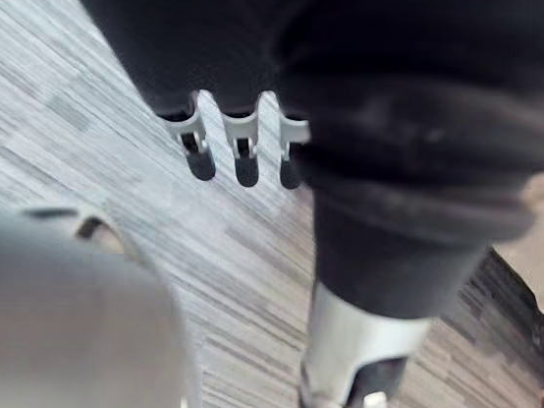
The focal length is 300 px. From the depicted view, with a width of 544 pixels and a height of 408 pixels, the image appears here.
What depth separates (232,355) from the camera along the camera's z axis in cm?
57.9

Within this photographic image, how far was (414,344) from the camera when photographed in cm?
6.7

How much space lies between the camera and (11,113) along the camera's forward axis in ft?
1.615

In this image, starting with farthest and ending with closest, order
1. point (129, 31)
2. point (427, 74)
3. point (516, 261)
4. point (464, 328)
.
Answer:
point (464, 328) → point (516, 261) → point (129, 31) → point (427, 74)

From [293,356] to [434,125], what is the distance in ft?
2.263

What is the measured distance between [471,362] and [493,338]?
168 millimetres

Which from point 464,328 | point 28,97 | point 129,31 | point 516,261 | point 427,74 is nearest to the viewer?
point 427,74

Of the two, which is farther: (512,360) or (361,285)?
(512,360)

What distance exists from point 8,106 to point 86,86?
0.119 m

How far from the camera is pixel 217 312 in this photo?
0.581 meters

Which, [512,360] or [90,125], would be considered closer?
[90,125]

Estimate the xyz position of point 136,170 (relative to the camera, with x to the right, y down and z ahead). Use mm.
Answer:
(-247, -60, 560)

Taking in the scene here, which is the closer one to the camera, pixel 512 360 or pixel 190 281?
pixel 190 281

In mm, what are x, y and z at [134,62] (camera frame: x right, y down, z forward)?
(-42, -43, 96)

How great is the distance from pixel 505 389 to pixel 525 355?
0.705ft

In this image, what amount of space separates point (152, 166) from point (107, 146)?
7.8 centimetres

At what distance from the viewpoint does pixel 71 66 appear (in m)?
0.546

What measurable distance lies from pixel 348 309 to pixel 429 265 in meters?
0.019

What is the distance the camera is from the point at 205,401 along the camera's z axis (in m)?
0.543

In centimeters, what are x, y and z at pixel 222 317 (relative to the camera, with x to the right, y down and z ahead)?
(-9.8, 22.4, 58.3)

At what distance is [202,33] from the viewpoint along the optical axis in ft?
0.242

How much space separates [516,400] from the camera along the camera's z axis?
40.63 inches

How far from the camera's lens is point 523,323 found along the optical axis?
114.3cm
